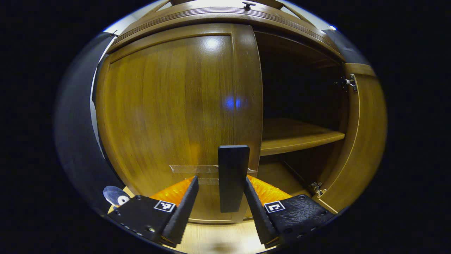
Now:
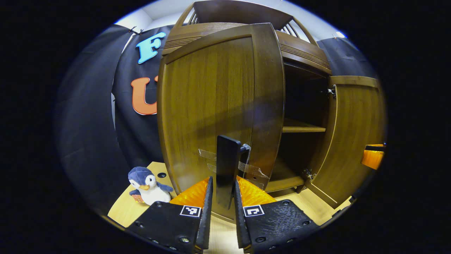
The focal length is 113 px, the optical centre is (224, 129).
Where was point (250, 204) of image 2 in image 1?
on the gripper
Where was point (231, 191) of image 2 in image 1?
on the gripper
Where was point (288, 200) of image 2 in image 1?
on the gripper
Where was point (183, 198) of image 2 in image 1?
on the gripper
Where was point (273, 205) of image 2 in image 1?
on the gripper
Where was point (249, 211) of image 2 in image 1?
on the gripper
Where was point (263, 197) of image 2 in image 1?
on the gripper
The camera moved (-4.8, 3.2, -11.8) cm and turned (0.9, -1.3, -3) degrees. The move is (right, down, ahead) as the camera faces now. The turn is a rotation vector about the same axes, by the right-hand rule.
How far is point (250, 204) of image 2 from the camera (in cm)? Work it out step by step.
Match in image 1: it moves with the camera, so can't triangulate
Depth by eye ≈ 7.4 cm
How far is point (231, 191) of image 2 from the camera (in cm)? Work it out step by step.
Match in image 1: it moves with the camera, so can't triangulate
Depth by eye ≈ 11.6 cm
